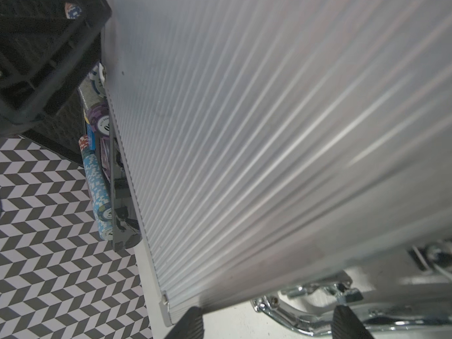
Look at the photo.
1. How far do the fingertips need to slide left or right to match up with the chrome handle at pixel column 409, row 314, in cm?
6.5 right
